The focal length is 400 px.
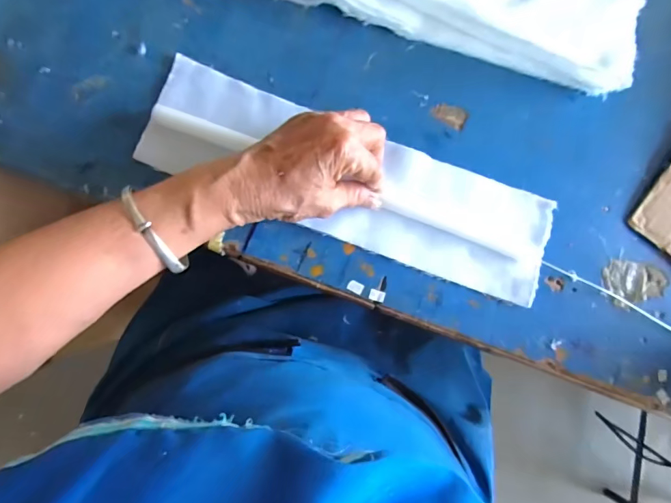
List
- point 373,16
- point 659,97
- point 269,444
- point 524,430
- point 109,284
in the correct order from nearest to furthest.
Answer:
point 269,444, point 109,284, point 373,16, point 659,97, point 524,430

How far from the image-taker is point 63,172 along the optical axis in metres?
0.301

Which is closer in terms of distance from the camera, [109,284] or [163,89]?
[109,284]

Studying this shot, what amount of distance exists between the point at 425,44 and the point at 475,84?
0.184 ft

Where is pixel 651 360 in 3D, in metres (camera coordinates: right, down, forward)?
(0.267, 0.092, 0.336)

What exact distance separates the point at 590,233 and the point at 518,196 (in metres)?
0.073

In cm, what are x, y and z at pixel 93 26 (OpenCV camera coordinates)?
(-19.1, -17.7, 31.3)

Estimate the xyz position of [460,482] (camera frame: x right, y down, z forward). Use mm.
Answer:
(59, 110, 189)

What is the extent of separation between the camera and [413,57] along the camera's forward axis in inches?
13.43

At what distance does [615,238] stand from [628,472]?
926 mm

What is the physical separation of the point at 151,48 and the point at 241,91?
0.078 meters

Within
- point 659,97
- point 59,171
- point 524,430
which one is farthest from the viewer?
point 524,430

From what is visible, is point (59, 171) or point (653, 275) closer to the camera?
point (59, 171)

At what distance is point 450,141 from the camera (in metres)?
0.339

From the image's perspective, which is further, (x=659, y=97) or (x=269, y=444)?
(x=659, y=97)

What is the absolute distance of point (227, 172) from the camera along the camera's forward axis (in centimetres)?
24.5

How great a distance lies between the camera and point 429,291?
324 mm

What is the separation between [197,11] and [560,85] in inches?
12.44

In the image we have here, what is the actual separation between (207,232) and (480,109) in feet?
0.835

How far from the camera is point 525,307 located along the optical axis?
0.327 metres

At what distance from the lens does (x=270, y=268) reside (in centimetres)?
31.4

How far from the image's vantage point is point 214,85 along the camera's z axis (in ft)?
1.047

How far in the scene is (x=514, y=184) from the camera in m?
0.342
